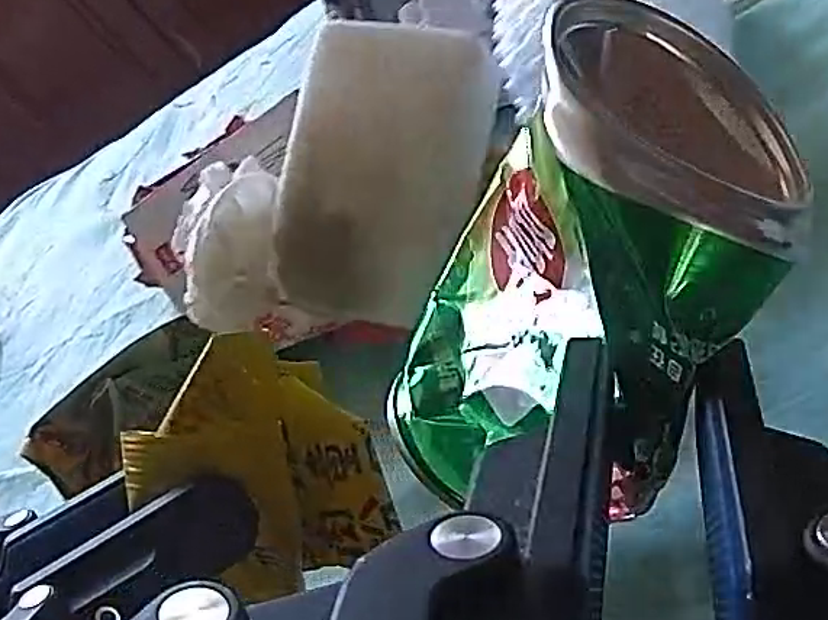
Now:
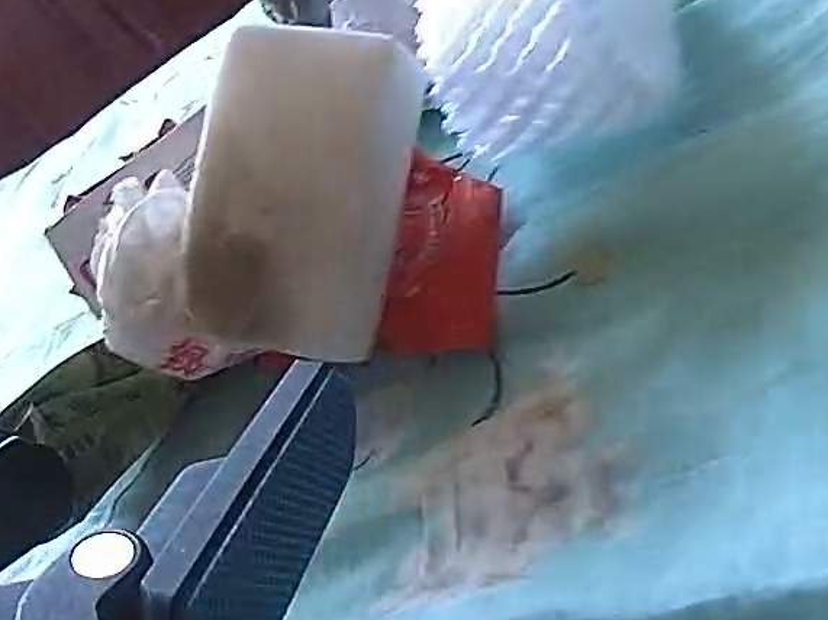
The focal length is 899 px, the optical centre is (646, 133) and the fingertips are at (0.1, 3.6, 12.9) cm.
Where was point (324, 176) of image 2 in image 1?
[413, 159]
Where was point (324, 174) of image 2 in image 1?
[413, 158]
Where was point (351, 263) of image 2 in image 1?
[436, 239]
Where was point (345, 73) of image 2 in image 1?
[434, 66]
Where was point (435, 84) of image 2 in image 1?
[510, 80]
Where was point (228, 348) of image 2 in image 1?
[314, 319]
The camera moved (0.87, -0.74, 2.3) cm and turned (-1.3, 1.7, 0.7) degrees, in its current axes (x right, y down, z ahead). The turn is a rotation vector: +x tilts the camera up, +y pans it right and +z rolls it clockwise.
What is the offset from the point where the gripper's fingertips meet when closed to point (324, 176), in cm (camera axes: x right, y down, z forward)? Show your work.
Same point in image 1: (413, 159)
Lens distortion: too large to triangulate
Depth ≈ 20.6 cm
Right of the camera ≈ -7.7 cm
Down from the camera ≈ 1.0 cm
From the fingertips = (right, down, depth) − fingertips = (-7.7, 1.0, 20.6) − (0.1, 3.6, 12.9) = (-7.8, -2.6, 7.7) cm
Between the fingers? no
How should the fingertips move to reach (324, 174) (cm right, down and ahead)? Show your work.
Same point in image 1: (413, 158)
Lens distortion: too large to triangulate
Depth ≈ 20.6 cm
Right of the camera ≈ -7.7 cm
Down from the camera ≈ 1.0 cm
From the fingertips = (right, down, depth) − fingertips = (-7.7, 1.0, 20.6) − (0.1, 3.6, 12.9) = (-7.8, -2.6, 7.7) cm
Between the fingers? no
